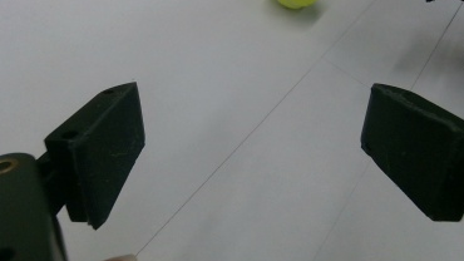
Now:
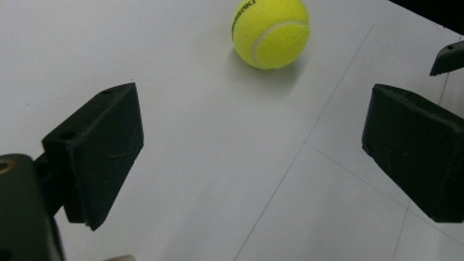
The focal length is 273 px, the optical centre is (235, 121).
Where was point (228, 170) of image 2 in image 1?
[264, 67]
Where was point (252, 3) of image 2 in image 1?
out of view
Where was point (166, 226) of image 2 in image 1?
[218, 93]
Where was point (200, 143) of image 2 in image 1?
[243, 50]
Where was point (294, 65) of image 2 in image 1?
[316, 10]
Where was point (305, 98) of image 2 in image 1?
[324, 31]
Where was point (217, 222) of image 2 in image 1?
[255, 95]
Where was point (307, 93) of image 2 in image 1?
[326, 28]
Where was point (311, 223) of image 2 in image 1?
[324, 105]
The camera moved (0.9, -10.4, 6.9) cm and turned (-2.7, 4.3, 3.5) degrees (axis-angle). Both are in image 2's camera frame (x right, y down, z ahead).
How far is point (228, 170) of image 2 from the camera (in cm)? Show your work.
Same point in image 1: (264, 67)
Lens distortion: small
Corrected for the turn = (264, 67) rotated by (2.7, -4.3, -3.5) degrees = (240, 53)
Parallax in y = 53 - 170 = -117 px
Pixels from centre = 53 - 121 = -68 px
Depth = (focal length * move down - pixels from centre * move ahead) / parallax = (273 * (-10.4) - (-68) * 6.9) / (-117) = (-2839.2 - (-469.2)) / (-117) = -2370 / (-117) = 20.3 cm
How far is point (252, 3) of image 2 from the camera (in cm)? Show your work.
Same point in image 1: out of view, so can't triangulate
Estimated depth ≈ 20.9 cm
